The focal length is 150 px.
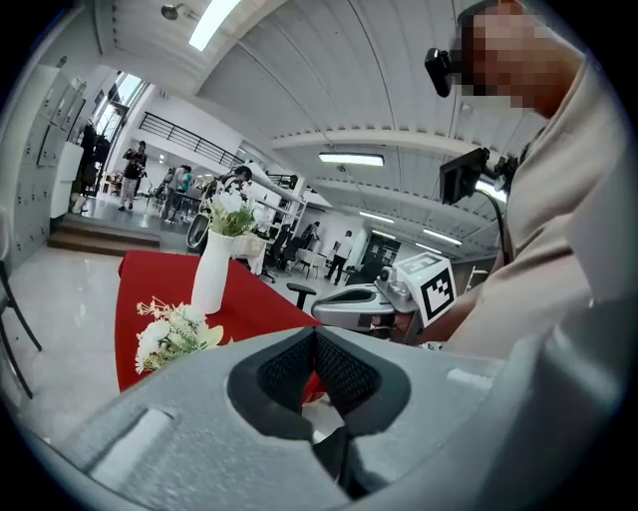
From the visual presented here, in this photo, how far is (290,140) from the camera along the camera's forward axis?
2.717 metres

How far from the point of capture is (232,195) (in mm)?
350

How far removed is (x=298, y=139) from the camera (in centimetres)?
260.2

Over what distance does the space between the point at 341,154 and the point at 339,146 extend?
495 mm

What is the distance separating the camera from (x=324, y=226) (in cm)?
565.6

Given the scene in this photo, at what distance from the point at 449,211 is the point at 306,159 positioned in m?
3.814

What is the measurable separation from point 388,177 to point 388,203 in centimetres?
140.8

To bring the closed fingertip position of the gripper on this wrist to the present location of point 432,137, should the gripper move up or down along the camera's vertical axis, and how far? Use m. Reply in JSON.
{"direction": "up", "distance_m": 1.607}

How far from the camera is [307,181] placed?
4.463 metres

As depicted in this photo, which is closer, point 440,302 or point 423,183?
point 440,302

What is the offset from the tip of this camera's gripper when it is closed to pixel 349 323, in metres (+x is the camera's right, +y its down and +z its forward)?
(0.036, 0.041, 0.076)

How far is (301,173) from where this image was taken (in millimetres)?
4184

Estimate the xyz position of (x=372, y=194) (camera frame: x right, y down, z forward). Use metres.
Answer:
(1.539, -1.601, 3.863)

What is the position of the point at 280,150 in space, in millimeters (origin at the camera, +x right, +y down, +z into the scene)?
(-891, -2560, 3318)

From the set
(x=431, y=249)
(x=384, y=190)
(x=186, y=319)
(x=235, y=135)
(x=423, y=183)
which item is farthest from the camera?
(x=235, y=135)

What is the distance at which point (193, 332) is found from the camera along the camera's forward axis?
22.4 centimetres

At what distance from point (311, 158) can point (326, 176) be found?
36.85 inches

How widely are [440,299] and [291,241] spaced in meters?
3.292

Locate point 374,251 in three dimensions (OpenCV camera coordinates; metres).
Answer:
(2.208, -0.051, 5.533)

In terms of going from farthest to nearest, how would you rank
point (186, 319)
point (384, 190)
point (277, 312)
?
point (384, 190) > point (277, 312) > point (186, 319)

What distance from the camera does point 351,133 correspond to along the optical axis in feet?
6.654

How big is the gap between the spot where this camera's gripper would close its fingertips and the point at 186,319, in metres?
0.279

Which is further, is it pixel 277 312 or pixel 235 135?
pixel 235 135

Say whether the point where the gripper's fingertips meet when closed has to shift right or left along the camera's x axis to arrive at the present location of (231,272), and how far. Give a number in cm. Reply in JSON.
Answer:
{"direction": "left", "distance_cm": 45.2}

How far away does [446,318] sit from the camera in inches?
7.17

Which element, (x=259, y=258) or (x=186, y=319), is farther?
(x=259, y=258)

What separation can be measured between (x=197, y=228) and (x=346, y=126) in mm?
2663
